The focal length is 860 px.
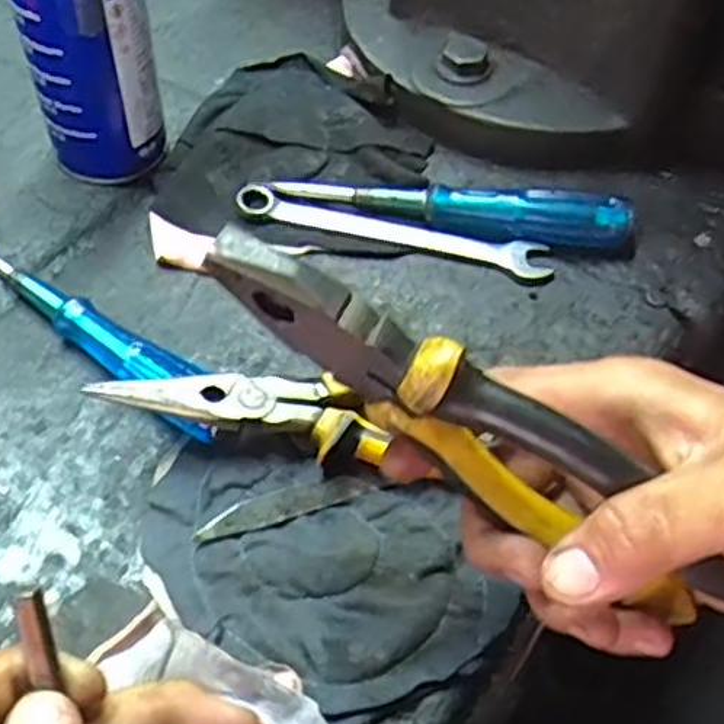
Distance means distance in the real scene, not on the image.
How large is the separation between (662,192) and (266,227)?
222 millimetres

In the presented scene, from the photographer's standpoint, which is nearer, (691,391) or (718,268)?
(691,391)

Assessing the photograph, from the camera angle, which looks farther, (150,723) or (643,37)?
(643,37)

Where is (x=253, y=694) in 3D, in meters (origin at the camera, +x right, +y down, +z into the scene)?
(-0.040, 0.123, 0.316)

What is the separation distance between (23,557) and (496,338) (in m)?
0.24

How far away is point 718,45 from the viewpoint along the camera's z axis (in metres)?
0.45

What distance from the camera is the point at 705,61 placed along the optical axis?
455 millimetres

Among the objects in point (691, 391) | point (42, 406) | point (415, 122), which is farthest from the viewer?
point (415, 122)

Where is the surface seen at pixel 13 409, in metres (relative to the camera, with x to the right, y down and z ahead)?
(-0.163, 0.022, 0.396)

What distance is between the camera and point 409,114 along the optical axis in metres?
0.50

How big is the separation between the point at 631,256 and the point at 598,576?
254 mm

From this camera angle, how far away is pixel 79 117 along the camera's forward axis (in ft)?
1.46

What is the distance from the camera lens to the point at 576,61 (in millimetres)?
484

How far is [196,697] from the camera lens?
0.810 ft

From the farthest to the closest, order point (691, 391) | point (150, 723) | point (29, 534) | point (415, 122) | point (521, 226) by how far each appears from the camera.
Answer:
point (415, 122)
point (521, 226)
point (29, 534)
point (691, 391)
point (150, 723)

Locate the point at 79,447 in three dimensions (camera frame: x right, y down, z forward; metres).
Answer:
(-0.129, 0.039, 0.387)

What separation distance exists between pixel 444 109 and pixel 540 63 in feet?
0.21

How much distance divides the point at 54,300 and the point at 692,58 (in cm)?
34.9

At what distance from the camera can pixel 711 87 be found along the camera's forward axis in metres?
0.47

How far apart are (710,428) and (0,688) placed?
0.704 feet

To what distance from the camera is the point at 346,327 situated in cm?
24.9

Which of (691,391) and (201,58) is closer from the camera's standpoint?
(691,391)

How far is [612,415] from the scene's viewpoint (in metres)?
0.28
